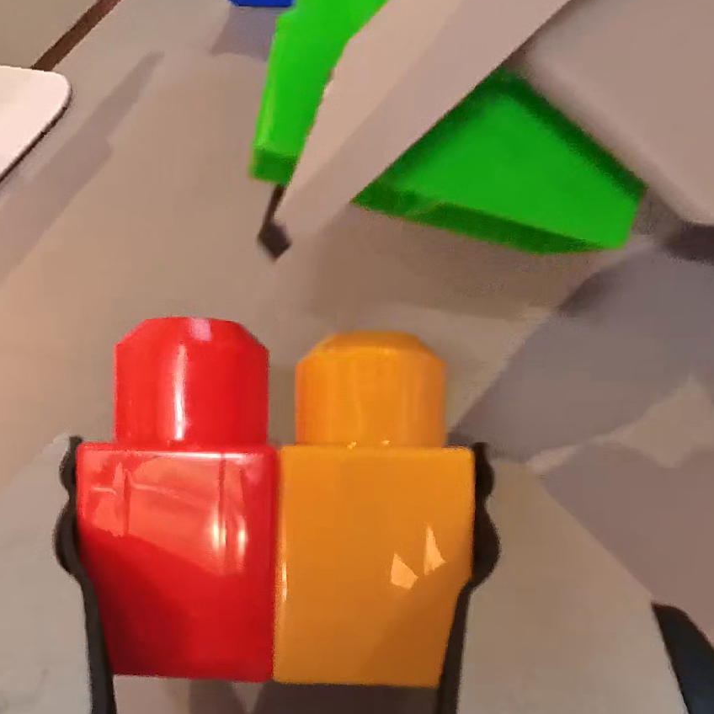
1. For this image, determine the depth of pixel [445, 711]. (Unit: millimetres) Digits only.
70
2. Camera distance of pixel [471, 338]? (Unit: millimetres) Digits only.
220
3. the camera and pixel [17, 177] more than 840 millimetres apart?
no
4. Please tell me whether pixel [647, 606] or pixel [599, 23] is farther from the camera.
pixel [599, 23]
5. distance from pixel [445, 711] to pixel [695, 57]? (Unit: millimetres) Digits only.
98
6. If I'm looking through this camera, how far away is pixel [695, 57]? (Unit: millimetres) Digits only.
114
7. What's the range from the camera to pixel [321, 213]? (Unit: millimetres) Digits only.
107
